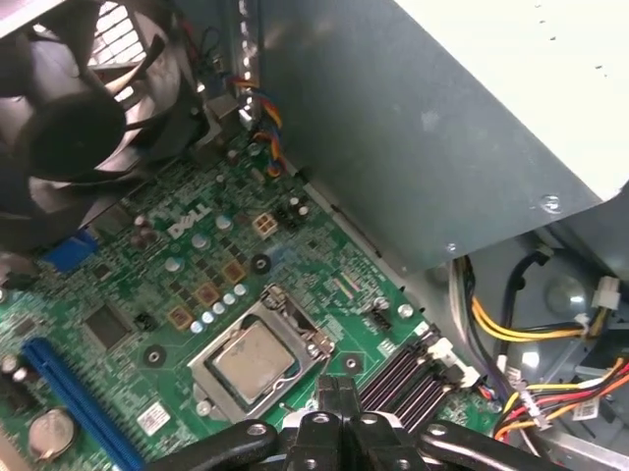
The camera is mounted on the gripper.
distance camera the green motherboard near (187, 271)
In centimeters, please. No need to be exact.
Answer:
22 cm
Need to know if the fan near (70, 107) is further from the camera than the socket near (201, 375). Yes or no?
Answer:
No
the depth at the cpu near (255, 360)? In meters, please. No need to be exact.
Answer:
0.20 m
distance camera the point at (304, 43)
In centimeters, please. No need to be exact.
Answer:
15 cm
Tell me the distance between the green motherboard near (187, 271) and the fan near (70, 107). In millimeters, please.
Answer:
117 mm
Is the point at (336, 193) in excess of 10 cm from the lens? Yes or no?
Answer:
Yes
